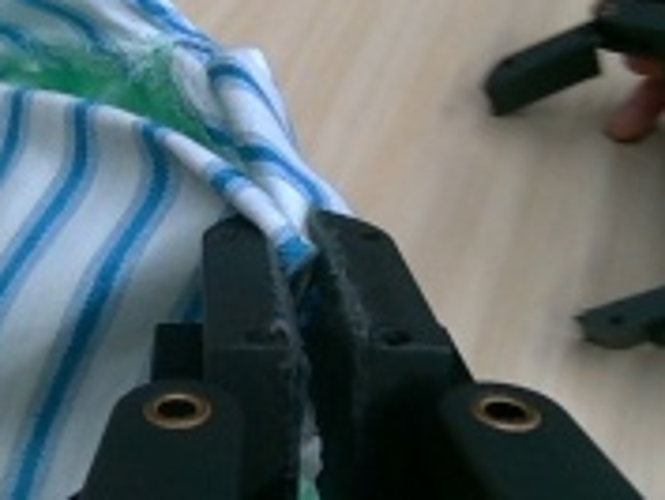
Estimate, in the real 3D scene, the distance from the point at (343, 92) to the point at (279, 73). Use inches. Digits only.
=> 1.0
When you look at this photo, can you tell me which of the two, the point at (336, 272) or the point at (343, 92), is positioned farther away from the camera that took it?
=> point at (343, 92)
Need depth of the point at (531, 415) from the camera. Use inches. Digits only.
=> 3.0
Please tell me the depth of the point at (279, 73) as seen from the camera. Use inches. Digits only.
=> 11.4
the point at (355, 20) or the point at (268, 167) nearer to camera
=> point at (268, 167)
